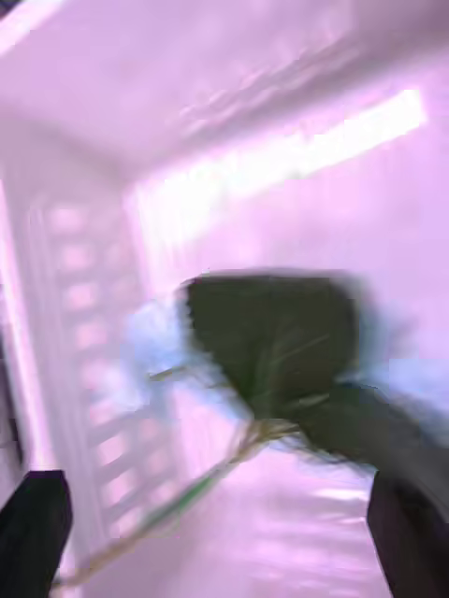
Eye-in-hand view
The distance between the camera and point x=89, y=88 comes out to 20.6 cm.
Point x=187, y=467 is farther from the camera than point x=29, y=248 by 8.5 cm.
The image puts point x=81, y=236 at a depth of 23.7 cm.
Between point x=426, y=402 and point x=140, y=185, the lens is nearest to point x=426, y=402.
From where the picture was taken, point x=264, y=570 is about 25.2 cm away.
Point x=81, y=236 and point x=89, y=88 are 8.7 cm apart.
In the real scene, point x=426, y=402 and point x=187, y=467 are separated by 18.2 cm, point to point.
